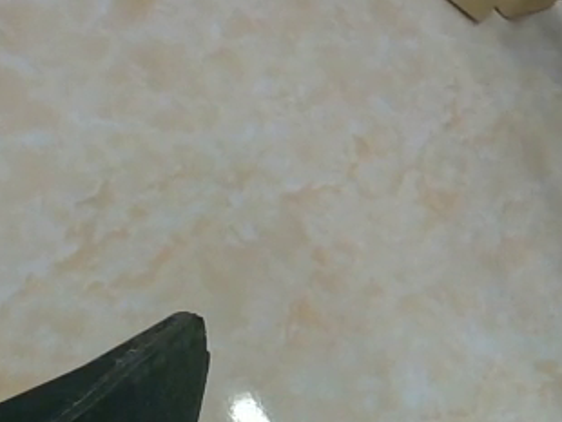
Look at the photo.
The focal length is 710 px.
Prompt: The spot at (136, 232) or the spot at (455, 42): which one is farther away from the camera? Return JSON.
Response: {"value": "spot at (455, 42)"}

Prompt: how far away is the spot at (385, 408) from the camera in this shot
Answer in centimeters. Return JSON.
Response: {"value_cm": 48.6}

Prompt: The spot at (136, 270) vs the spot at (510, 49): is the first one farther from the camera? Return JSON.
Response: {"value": false}

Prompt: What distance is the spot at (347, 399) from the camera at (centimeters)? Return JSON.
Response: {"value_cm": 47.9}

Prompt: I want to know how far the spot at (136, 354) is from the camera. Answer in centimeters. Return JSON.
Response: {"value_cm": 11.9}

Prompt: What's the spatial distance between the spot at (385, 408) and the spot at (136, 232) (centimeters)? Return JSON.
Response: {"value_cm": 20.6}

